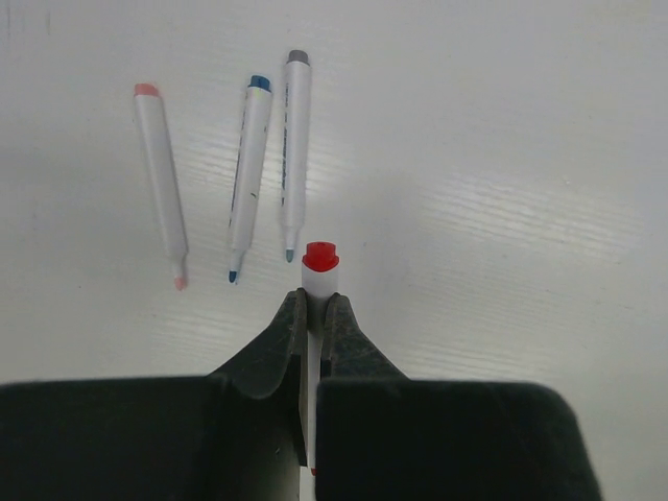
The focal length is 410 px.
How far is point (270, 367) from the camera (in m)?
0.080
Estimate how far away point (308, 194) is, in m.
0.228
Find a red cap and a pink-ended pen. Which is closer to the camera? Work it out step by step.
Red cap: at (320, 258), depth ~ 13.4 cm
Pink-ended pen: at (149, 106), depth ~ 21.4 cm
Depths: 13.4 < 21.4
Answer: red cap
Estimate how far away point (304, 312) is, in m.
0.120
